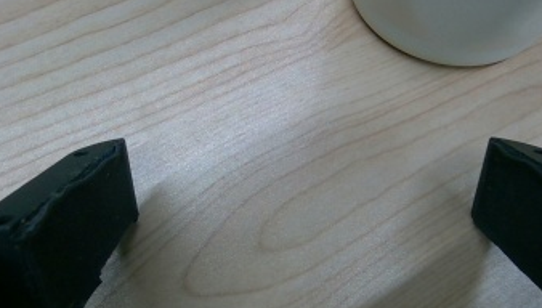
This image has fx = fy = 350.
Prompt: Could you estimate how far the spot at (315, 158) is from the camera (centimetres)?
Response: 10.2 centimetres.

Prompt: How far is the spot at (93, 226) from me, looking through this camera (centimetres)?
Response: 6.9 centimetres.

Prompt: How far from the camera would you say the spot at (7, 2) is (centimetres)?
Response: 12.7 centimetres.

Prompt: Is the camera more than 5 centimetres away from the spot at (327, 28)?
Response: Yes.

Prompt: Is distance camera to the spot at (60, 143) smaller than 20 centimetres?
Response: Yes.

